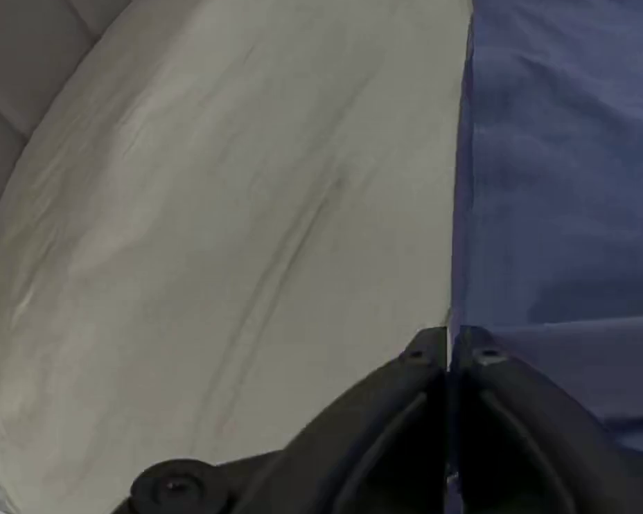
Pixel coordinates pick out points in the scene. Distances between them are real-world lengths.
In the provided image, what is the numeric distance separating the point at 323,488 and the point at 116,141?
334 millimetres

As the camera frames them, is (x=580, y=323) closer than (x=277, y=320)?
Yes

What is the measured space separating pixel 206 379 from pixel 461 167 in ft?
0.556

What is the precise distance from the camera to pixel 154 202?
10.26 inches

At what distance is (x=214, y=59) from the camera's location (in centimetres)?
30.6

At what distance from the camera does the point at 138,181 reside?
10.90 inches

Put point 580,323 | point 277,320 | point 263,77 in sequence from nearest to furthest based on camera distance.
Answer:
1. point 580,323
2. point 277,320
3. point 263,77

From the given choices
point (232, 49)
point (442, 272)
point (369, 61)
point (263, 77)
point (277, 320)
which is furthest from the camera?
point (232, 49)

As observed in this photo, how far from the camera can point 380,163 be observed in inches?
8.05

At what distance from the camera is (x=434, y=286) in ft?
0.561

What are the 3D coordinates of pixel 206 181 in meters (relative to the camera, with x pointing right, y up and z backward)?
(-0.075, 0.044, -0.249)

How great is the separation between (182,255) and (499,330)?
0.581 feet

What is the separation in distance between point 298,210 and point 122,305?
131 mm

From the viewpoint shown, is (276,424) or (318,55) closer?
(276,424)

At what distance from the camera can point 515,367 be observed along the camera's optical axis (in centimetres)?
8.2

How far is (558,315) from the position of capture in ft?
0.474

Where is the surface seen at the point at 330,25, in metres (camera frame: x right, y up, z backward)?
(-0.002, 0.175, -0.270)

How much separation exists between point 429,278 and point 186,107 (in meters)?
0.232

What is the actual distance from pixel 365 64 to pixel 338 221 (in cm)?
11.5

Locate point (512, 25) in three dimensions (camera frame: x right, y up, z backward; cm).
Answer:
(12.2, 15.4, -20.9)

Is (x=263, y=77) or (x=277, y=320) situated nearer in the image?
(x=277, y=320)

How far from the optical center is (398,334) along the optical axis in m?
0.170

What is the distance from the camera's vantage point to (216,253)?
0.224 m
